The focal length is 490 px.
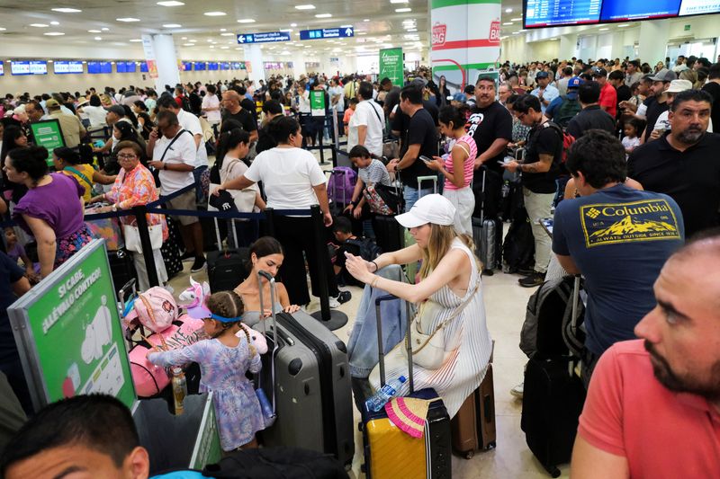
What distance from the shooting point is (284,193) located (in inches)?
161

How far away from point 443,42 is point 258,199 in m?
7.24

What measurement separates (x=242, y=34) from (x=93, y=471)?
913 inches

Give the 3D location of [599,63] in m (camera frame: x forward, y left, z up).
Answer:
(15.55, -7.66, 5.63)

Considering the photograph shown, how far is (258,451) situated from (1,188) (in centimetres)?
568

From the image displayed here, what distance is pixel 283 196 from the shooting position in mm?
4109

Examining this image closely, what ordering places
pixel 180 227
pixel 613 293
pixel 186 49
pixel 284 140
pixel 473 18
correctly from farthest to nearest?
pixel 186 49 > pixel 473 18 > pixel 180 227 > pixel 284 140 > pixel 613 293

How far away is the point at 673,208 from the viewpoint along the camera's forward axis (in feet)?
6.99

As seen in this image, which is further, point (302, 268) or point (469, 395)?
point (302, 268)

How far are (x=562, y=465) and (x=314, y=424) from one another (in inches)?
55.4

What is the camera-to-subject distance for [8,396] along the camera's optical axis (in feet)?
5.69

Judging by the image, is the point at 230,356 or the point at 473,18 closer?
the point at 230,356

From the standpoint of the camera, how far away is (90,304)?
5.34 ft

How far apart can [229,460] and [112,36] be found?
2557 centimetres

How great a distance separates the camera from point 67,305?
146 centimetres

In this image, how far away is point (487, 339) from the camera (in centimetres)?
268

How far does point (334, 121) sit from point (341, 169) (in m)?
3.95

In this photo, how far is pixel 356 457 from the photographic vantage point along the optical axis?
113 inches

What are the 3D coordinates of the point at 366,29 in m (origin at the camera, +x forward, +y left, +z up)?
(25.36, -0.35, 10.96)

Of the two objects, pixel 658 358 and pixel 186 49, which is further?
pixel 186 49

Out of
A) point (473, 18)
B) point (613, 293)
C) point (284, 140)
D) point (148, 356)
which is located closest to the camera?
point (613, 293)

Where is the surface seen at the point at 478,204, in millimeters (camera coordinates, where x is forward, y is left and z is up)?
(5090, -1236, 367)

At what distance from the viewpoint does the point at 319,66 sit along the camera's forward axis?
55562 millimetres
